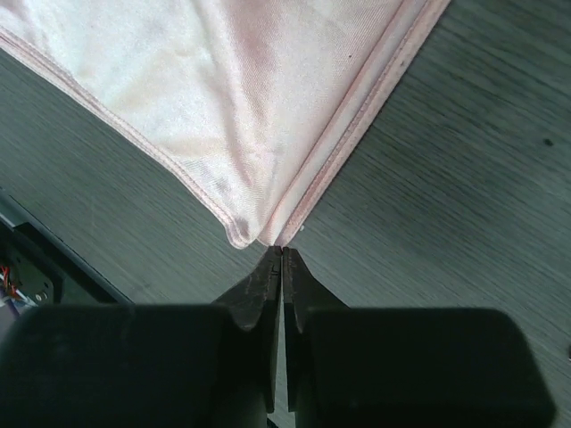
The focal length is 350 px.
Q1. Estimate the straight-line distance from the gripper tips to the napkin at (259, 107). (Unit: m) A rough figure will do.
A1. 0.07 metres

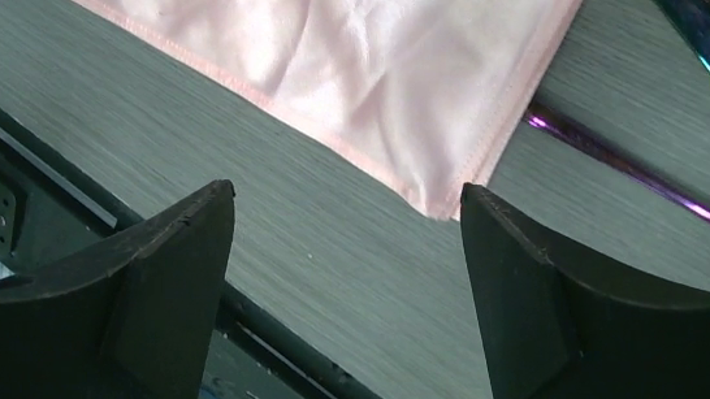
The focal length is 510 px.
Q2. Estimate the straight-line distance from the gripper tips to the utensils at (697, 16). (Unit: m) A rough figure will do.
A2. 0.14 metres

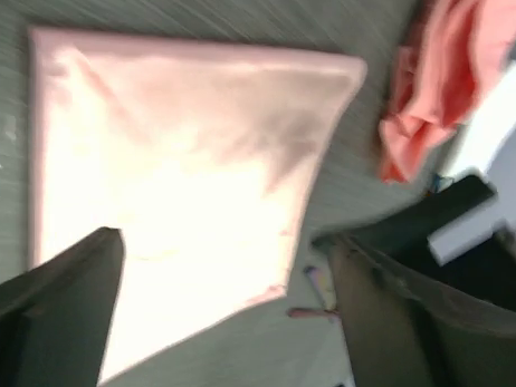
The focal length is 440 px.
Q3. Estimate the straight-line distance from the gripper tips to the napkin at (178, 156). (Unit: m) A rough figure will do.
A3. 0.13 metres

